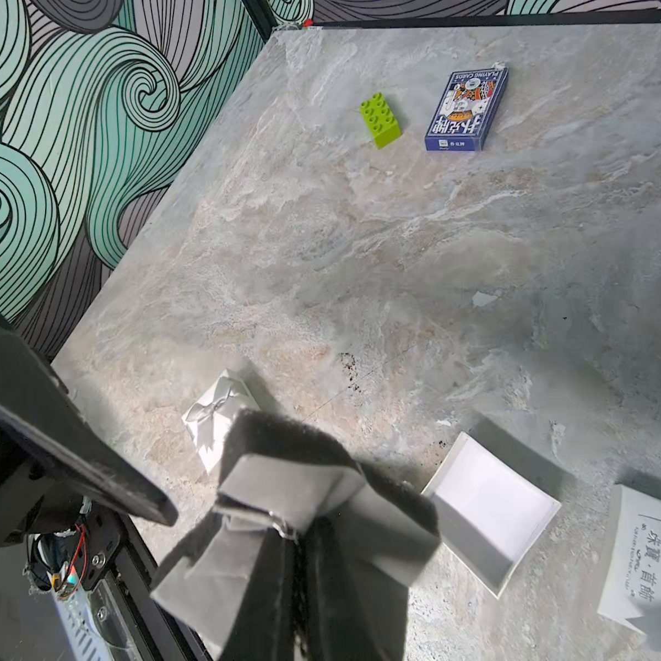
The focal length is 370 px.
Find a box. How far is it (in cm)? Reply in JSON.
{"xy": [495, 513], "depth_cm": 28.4}
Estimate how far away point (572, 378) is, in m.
0.29
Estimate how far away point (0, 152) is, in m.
0.54
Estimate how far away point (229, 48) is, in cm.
72.0
